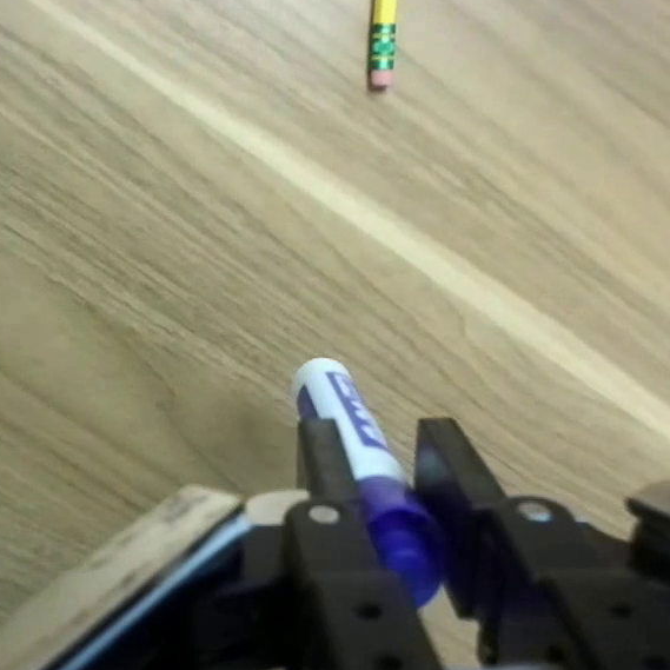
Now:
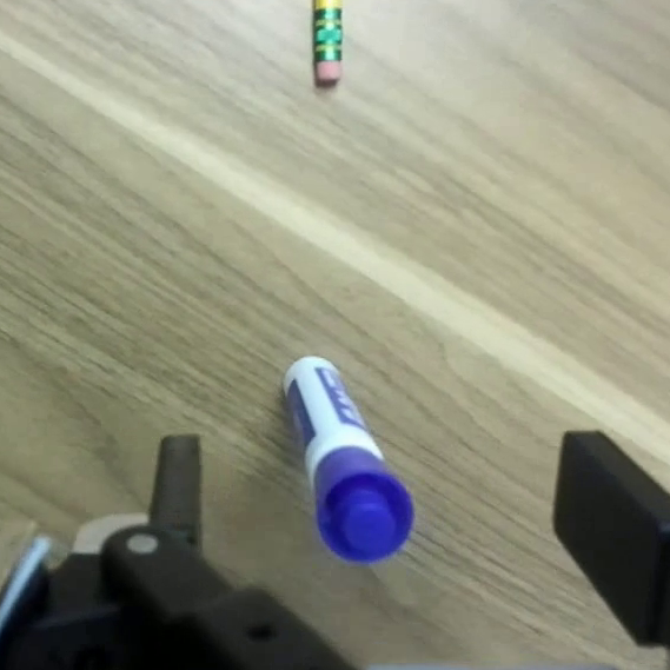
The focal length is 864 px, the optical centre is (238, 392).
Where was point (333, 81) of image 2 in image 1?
[384, 87]
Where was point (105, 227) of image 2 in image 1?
[176, 207]
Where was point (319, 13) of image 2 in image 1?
[376, 27]
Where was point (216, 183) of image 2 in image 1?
[275, 171]
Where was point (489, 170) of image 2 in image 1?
[510, 168]
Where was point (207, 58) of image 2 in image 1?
[274, 60]
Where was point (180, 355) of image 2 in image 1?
[236, 321]
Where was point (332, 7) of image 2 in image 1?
[388, 23]
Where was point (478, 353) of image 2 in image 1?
[491, 326]
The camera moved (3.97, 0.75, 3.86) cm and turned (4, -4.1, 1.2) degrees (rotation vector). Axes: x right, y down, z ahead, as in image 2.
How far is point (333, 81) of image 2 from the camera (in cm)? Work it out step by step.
Same point in image 1: (384, 87)
Lens distortion: small
Without the rotation = (384, 87) rotated by (-4, 4.1, -1.2) degrees = (439, 146)
Parallax in x = 439 − 333 = 106 px
Pixels from centre = 439 − 238 = 201 px
Depth = (focal length × move right − pixels from centre × move ahead) / parallax = (864 × 3.97 − 201 × 3.86) / 106 = (3430.08 − 775.86) / 106 = 2654.22 / 106 = 25.0 cm
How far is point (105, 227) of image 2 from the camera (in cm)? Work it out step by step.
Same point in image 1: (176, 207)
Lens distortion: small
Without the rotation = (176, 207) rotated by (-4, 4.1, -1.2) degrees = (235, 270)
Parallax in x = 235 − 105 = 130 px
Pixels from centre = 235 − 238 = -3 px
Depth = (focal length × move right − pixels from centre × move ahead) / parallax = (864 × 3.97 − (-3) × 3.86) / 130 = (3430.08 − (-11.58)) / 130 = 3441.66 / 130 = 26.5 cm
